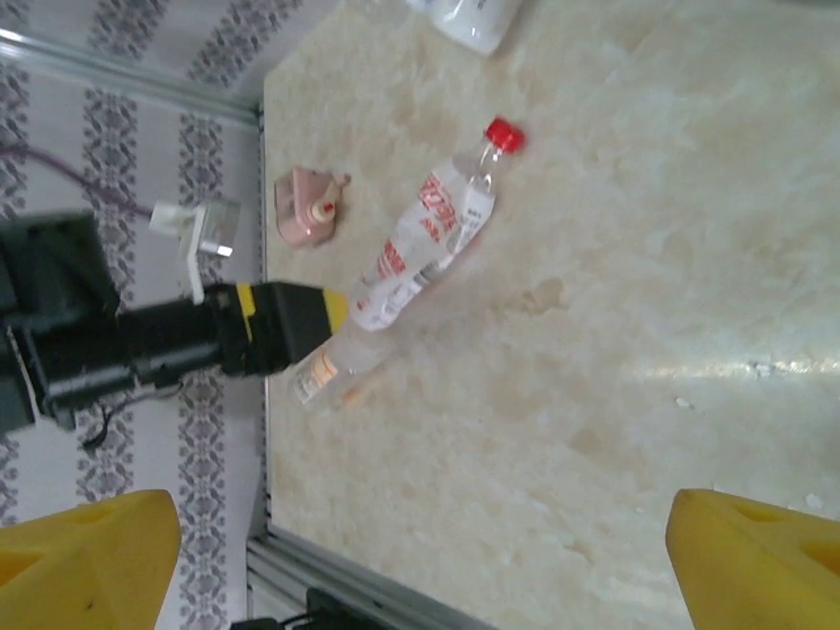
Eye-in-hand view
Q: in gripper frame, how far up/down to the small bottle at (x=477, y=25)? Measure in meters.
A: 0.107 m up
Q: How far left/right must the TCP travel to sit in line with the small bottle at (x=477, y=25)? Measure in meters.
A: 0.046 m to the right
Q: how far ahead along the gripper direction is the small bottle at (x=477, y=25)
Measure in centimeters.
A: 40.2 cm
